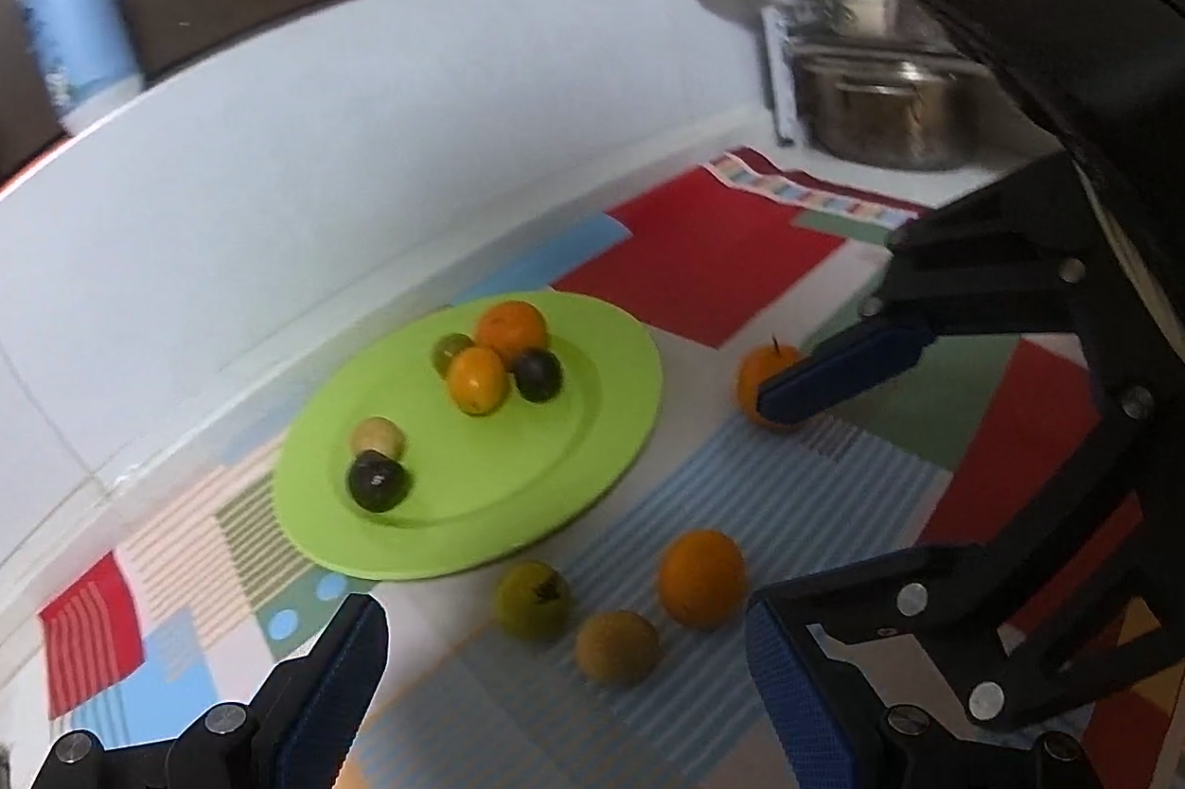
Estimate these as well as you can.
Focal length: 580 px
Would the yellow-green fruit located at 617,647 need a longer hook than the tan round fruit located at 380,434 to pull it in to the camera? Format: JSON
Answer:
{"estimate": "no"}
One person says the tan round fruit located at 380,434 is left of the yellow-green fruit located at 617,647 in the camera view; another says right. Which word did the correct person use: right or left? Format: JSON
Answer:
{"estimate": "left"}
